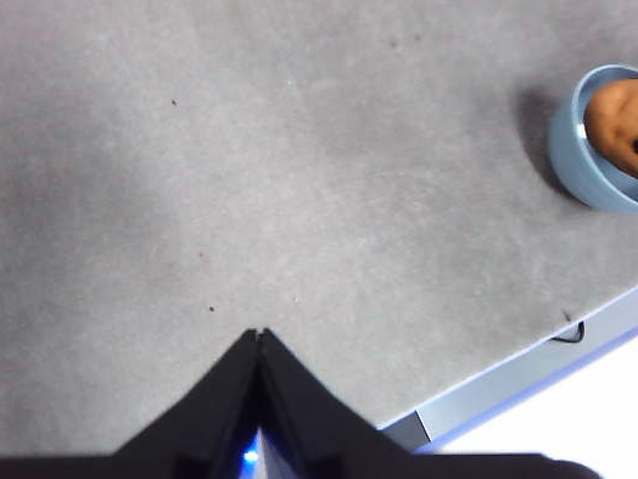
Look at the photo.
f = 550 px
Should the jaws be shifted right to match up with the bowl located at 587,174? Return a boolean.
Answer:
True
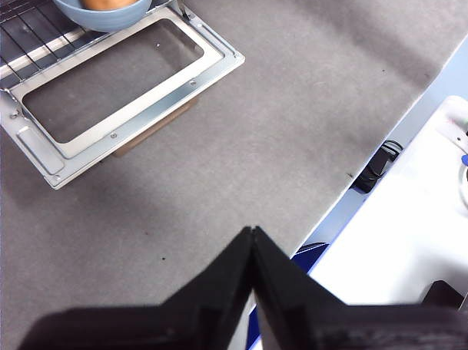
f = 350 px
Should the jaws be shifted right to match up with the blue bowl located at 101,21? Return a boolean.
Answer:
False
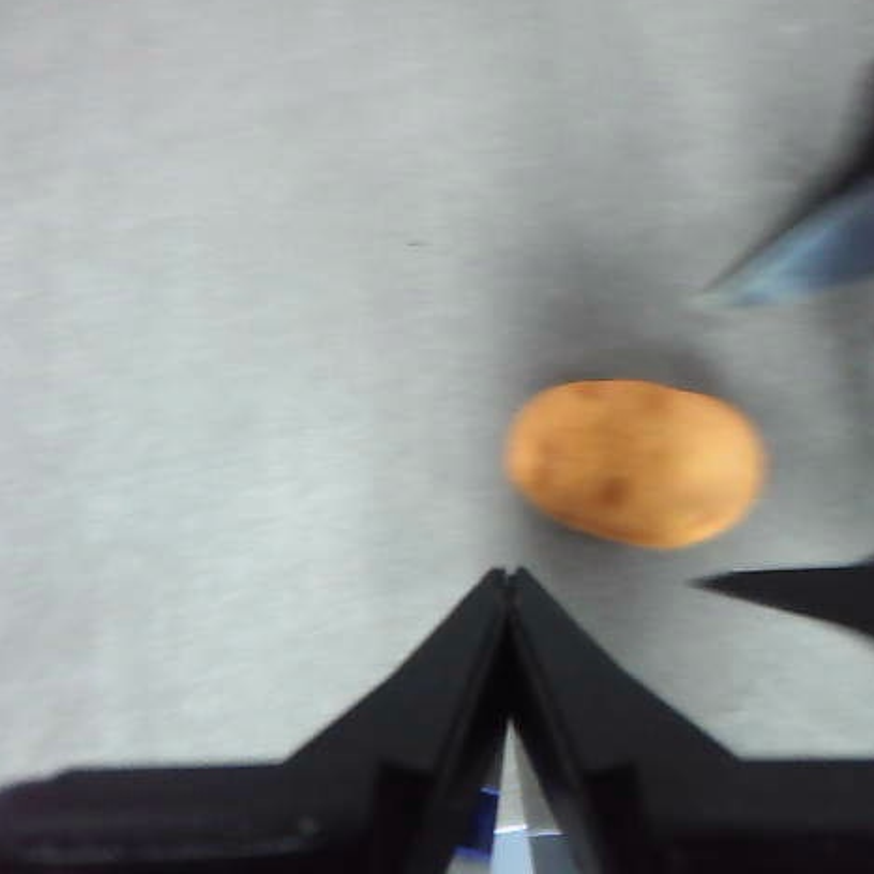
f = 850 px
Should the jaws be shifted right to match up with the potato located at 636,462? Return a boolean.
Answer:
True
